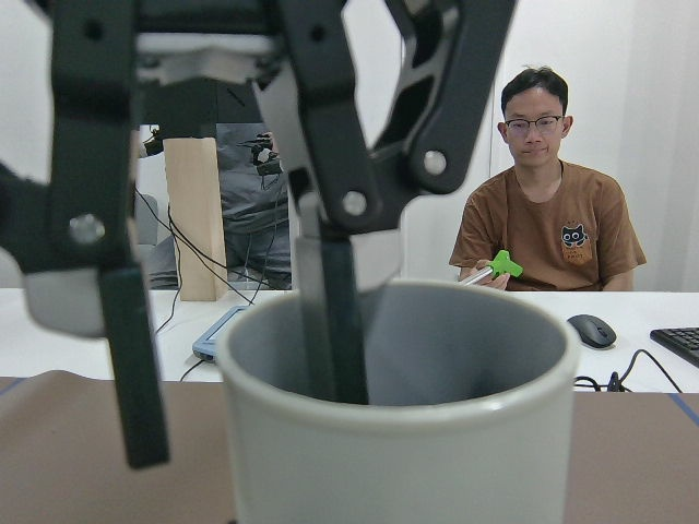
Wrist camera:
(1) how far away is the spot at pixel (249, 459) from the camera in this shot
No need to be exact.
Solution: About 11 centimeters
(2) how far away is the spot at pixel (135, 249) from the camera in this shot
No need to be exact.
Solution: About 10 centimeters
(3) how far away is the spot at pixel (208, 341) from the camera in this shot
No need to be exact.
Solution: About 94 centimeters
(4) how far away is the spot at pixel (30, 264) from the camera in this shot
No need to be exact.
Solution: About 9 centimeters
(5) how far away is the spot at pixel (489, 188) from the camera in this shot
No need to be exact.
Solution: About 156 centimeters
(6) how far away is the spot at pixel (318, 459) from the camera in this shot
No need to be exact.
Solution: About 10 centimeters
